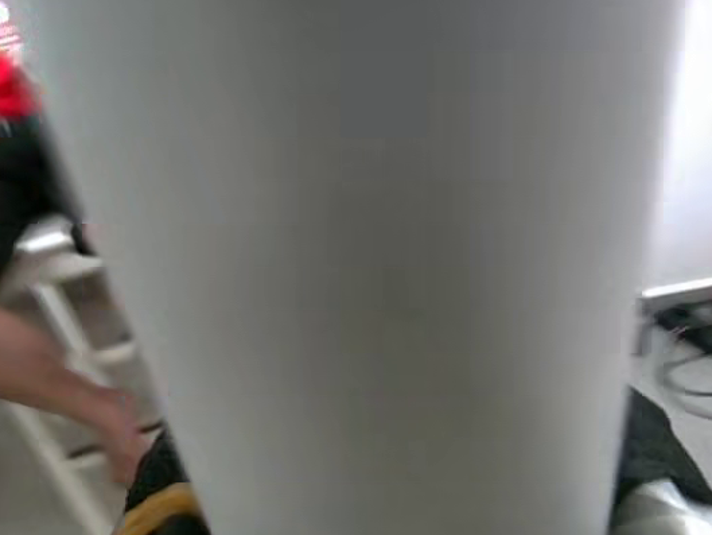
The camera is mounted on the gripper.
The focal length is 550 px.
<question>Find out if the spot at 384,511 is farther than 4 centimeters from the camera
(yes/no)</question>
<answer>yes</answer>
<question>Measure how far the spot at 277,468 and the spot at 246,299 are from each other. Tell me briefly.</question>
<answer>2.4 centimeters or so.</answer>
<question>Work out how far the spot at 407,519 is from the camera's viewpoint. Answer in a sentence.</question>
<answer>I'd say 6.2 centimeters.</answer>
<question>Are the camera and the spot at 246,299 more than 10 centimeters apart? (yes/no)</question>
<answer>no</answer>
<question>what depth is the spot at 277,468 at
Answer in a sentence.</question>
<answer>Its depth is about 6.4 centimeters.</answer>
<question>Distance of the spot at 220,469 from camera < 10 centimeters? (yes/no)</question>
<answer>yes</answer>
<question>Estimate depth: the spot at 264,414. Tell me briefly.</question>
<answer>Close to 5.9 centimeters.</answer>
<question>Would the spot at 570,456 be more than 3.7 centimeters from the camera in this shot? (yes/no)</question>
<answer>yes</answer>
